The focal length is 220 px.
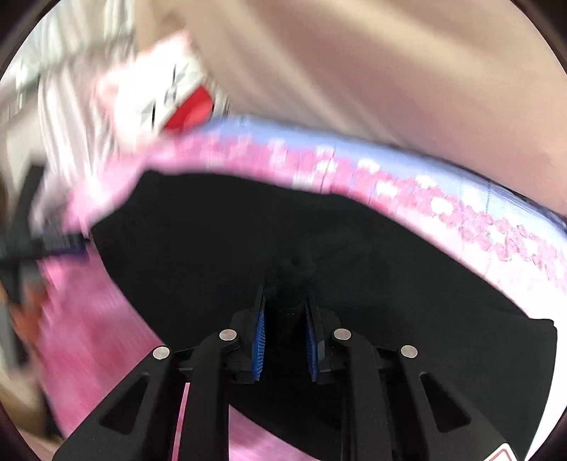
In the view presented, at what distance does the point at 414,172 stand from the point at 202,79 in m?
0.56

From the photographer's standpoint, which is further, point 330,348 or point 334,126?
point 334,126

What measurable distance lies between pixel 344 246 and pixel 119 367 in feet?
0.73

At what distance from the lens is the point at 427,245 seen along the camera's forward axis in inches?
7.48

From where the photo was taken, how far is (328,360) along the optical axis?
2.73 inches

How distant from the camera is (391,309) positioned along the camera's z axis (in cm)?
14.8

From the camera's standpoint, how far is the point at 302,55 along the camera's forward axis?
30.3cm

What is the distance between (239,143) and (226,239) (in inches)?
12.13

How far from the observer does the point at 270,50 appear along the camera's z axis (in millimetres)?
324

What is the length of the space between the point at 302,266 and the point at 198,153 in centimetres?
37.8

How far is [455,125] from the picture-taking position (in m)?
0.22

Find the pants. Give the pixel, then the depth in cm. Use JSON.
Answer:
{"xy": [212, 231], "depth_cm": 21.6}

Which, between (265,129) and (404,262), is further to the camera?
(265,129)

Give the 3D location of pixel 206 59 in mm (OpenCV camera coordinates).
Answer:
(-224, -508, 437)

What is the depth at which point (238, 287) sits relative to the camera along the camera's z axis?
170 millimetres

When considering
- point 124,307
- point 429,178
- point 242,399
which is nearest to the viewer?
point 242,399

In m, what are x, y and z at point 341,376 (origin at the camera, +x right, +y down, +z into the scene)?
(0.020, 0.049, 0.067)

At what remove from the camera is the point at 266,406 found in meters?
0.11
